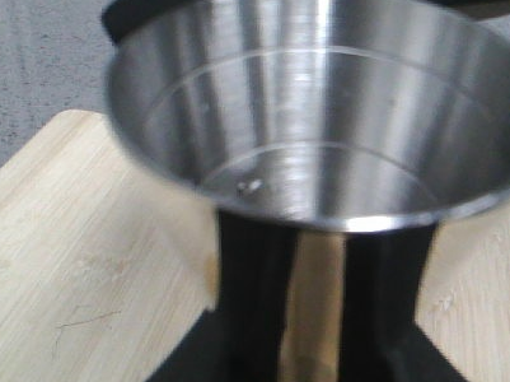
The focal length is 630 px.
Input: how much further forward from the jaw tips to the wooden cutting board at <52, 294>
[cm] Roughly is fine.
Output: I'd say 9 centimeters.
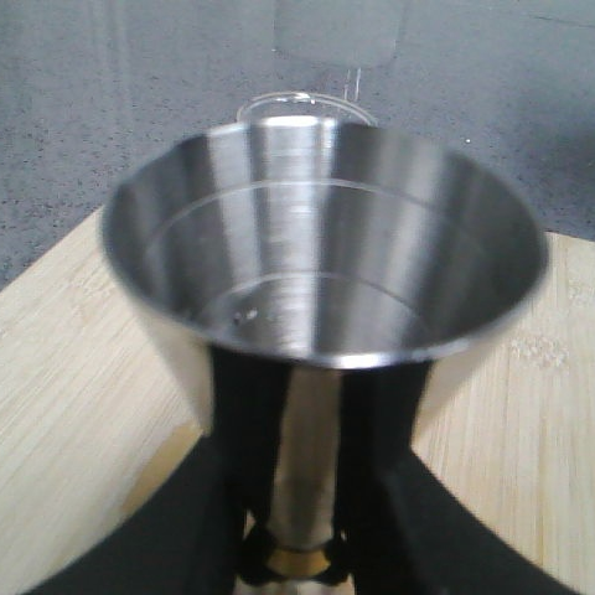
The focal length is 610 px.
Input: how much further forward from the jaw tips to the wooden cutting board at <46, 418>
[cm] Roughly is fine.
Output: I'd say 6 centimeters.
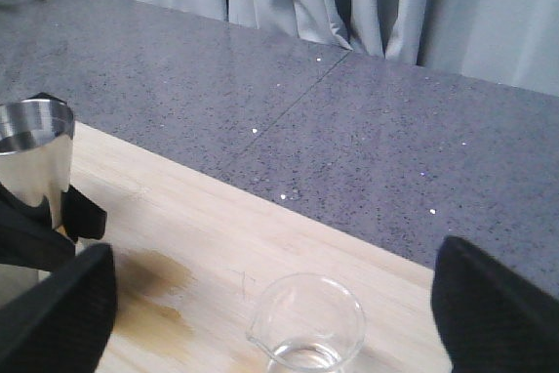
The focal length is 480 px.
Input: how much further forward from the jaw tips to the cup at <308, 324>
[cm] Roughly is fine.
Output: I'd say 9 centimeters.
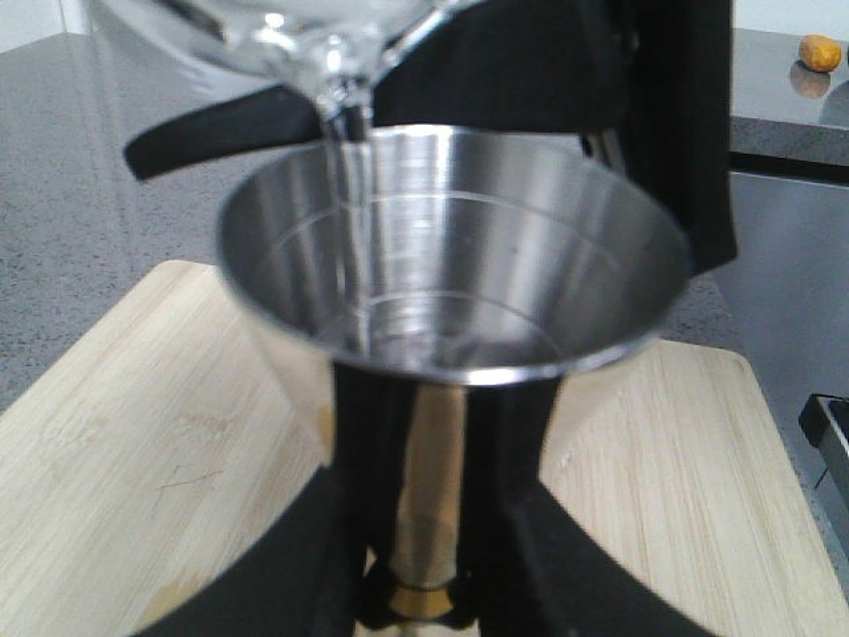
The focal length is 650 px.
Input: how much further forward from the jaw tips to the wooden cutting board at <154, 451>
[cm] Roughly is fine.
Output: I'd say 9 centimeters.
